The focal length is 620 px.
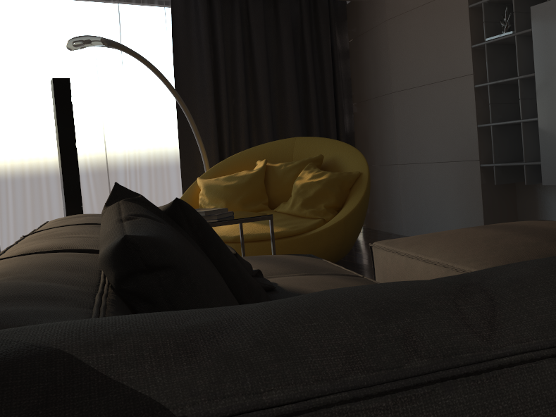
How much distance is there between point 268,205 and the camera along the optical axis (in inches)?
183

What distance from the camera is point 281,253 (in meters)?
3.97

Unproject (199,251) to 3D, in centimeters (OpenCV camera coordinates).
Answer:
(-15, 8, 121)

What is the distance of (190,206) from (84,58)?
5037 mm

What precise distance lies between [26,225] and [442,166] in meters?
3.65

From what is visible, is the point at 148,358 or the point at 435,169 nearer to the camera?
the point at 148,358

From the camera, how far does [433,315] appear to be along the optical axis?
1.66 ft

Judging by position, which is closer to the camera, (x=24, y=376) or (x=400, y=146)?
(x=24, y=376)

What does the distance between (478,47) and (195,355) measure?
16.0 ft

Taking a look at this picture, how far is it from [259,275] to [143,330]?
57.4 inches

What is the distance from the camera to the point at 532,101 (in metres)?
4.43

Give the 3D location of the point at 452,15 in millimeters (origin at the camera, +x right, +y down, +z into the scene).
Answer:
(1440, -1599, 4964)

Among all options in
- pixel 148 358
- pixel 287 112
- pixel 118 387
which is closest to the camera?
pixel 118 387

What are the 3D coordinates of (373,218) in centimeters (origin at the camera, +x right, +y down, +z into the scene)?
(103, 10, 667)

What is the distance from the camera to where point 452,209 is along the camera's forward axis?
17.2 feet

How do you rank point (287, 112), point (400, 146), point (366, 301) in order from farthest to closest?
point (287, 112) > point (400, 146) > point (366, 301)

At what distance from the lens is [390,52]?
5.82 meters

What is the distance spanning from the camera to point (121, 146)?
236 inches

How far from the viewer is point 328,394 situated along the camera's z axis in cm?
42

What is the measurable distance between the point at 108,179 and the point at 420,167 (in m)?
2.90

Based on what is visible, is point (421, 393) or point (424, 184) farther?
point (424, 184)

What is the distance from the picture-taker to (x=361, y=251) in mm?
5237

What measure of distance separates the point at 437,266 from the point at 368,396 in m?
2.05
